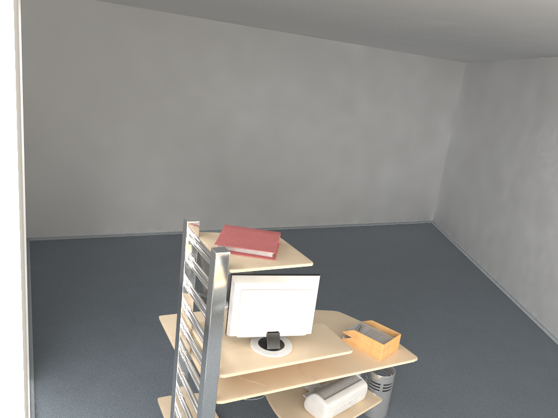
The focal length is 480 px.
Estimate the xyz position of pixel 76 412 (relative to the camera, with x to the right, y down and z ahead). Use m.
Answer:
(-1.40, 1.40, 3.33)

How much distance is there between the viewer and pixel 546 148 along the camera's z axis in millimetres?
5787

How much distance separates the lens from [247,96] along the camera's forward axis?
694 centimetres

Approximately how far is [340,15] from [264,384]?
3.37m

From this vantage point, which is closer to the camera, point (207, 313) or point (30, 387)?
point (207, 313)

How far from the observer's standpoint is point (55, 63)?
18.8ft

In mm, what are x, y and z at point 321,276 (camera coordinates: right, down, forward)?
(544, 863, 6146)

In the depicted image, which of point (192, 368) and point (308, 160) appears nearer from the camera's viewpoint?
point (192, 368)

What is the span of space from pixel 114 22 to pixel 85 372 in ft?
13.7

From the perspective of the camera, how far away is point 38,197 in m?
6.08

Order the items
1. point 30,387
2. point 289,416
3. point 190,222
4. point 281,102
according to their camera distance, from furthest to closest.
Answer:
point 281,102, point 30,387, point 289,416, point 190,222

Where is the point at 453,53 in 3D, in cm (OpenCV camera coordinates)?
(254, -227, 704)

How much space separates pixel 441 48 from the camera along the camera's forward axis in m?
6.43

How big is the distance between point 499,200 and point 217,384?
5622mm

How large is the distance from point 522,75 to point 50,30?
604 cm

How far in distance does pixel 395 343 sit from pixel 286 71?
495 cm

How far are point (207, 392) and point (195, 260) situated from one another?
688mm

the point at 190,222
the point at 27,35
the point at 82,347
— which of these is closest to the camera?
the point at 190,222

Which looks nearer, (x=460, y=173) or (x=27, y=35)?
(x=27, y=35)

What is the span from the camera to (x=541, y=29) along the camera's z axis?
3866 millimetres

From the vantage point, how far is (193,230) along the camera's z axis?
2.68 m

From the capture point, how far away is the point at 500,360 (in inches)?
184

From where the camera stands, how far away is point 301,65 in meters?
7.18
